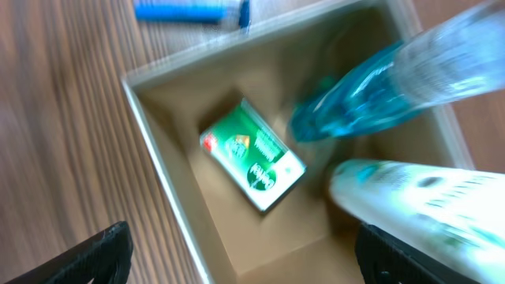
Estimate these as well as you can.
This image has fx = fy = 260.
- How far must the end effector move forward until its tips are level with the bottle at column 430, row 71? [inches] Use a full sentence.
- For the fingertips to be even with the bottle at column 430, row 71, the arm must advance 1.2 in.
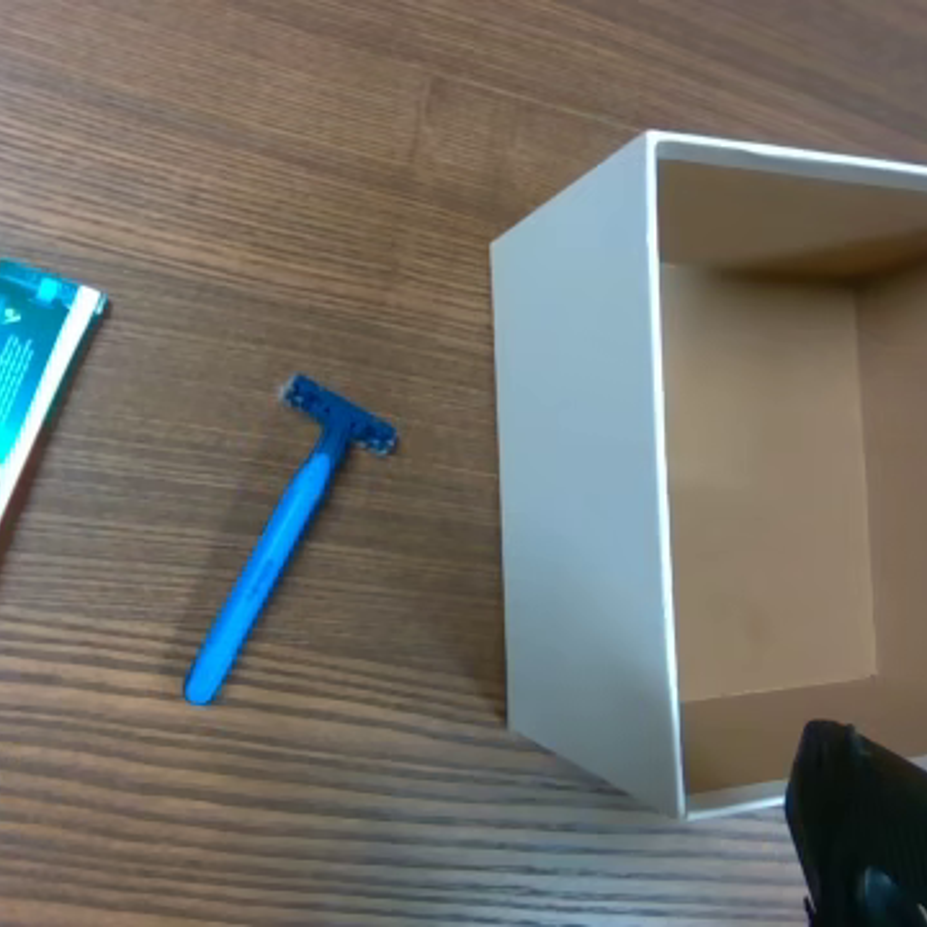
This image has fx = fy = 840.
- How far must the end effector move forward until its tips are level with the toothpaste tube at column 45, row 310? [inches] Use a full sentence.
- For the fingertips to be even with the toothpaste tube at column 45, row 310, the arm must advance 7.2 in.
